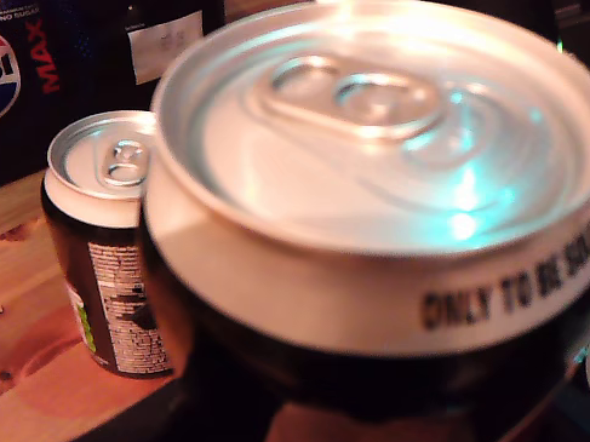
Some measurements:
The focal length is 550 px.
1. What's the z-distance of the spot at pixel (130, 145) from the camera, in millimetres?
213 millimetres
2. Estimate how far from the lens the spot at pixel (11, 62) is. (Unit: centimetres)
32.5 centimetres
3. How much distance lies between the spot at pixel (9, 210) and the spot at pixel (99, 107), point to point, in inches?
3.5 inches
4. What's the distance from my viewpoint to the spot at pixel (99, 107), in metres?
0.379 metres
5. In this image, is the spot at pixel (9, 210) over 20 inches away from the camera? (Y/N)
N
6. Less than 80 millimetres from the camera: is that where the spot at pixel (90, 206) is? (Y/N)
N
